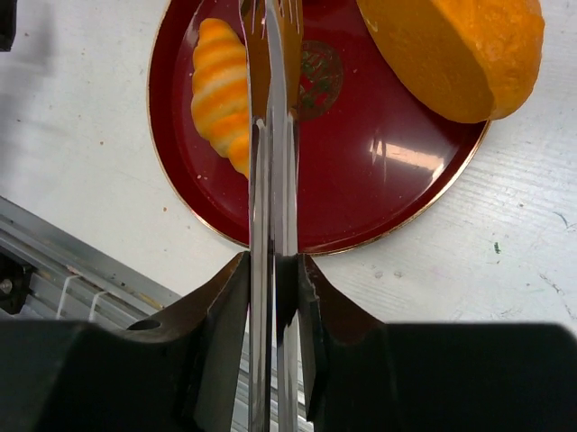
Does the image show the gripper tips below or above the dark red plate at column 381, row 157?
Below.
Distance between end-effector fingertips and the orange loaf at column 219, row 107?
About 17.8 centimetres.
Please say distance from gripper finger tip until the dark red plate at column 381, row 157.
About 17.1 centimetres.
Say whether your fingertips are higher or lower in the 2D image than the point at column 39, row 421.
Higher.
